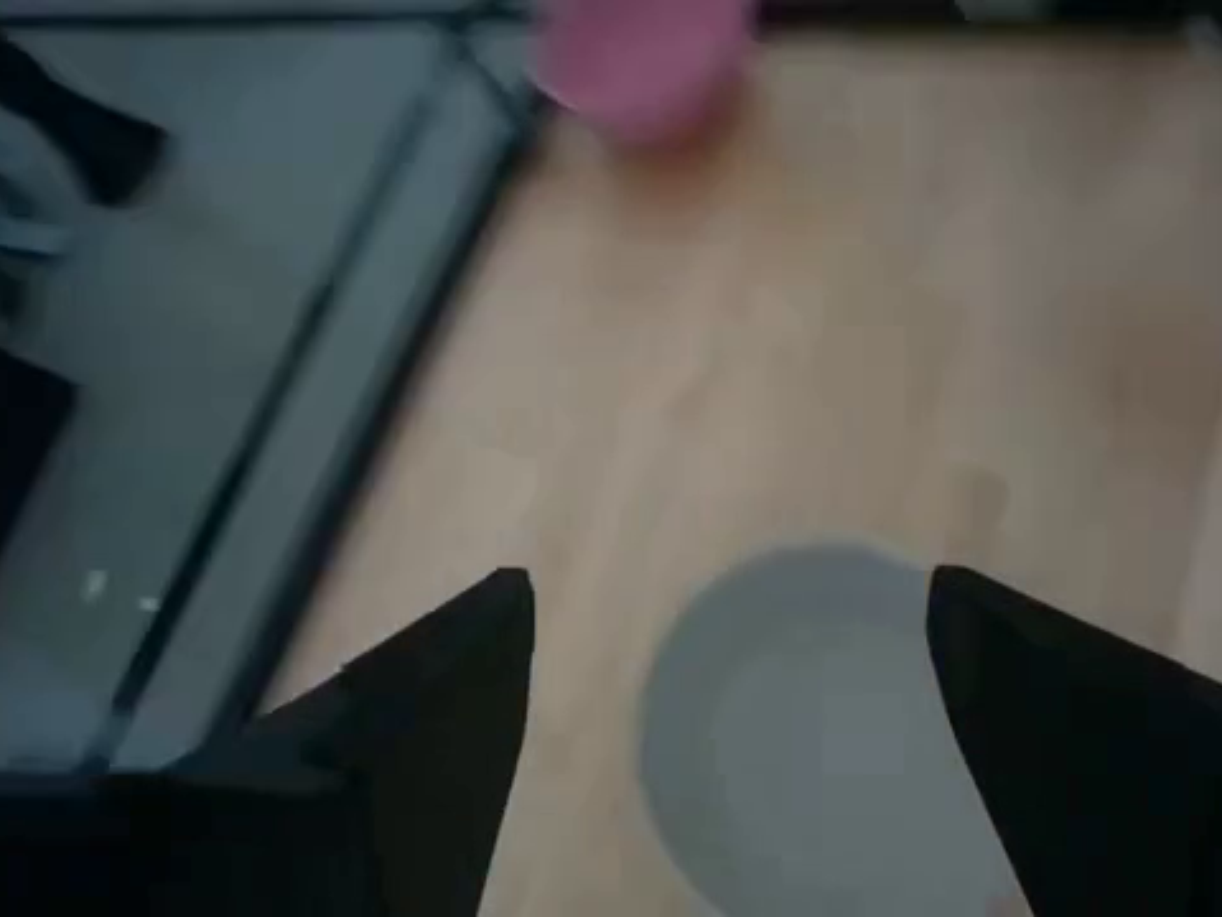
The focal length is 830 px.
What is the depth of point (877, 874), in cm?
38.1
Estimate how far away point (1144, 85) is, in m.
0.486
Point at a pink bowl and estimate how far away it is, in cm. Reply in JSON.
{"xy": [640, 64], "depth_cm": 58.0}
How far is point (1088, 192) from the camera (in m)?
0.473
